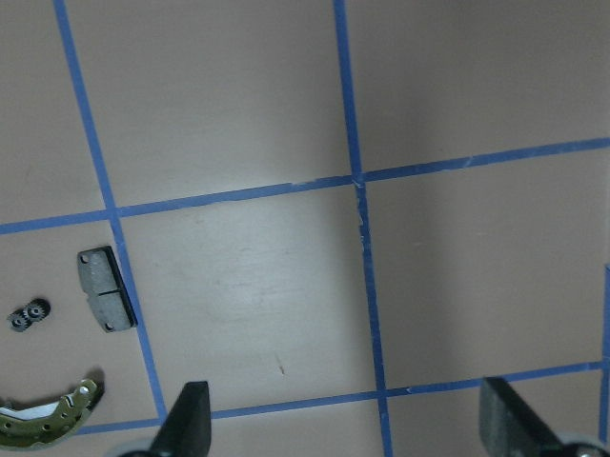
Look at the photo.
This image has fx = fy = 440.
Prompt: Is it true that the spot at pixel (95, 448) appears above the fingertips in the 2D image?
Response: No

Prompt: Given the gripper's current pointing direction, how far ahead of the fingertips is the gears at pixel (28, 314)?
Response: Roughly 27.6 cm

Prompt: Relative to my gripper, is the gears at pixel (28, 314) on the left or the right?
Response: Left

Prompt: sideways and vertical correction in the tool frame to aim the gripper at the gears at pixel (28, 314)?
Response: Left by 29.6 cm, down by 5.9 cm

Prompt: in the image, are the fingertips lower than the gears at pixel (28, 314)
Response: Yes

